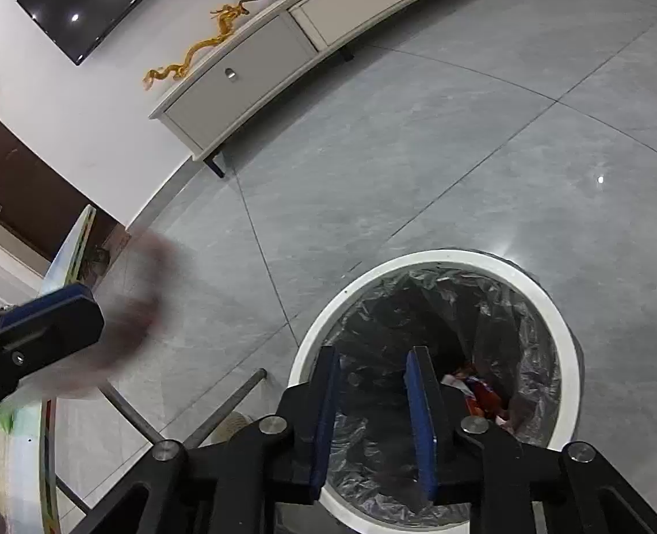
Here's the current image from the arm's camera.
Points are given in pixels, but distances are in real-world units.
The straight-line distance between the spot at pixel x=343, y=456 and the spot at pixel x=426, y=291 is 6.3 inches.
The distance from the camera to the spot at pixel x=512, y=233 minus the distance to the spot at pixel x=343, y=456 comes out to 11.3 inches.
The spot at pixel x=214, y=138 is at a depth of 50.6 inches.
From the lens, the spot at pixel x=275, y=337 is about 29.7 inches away.
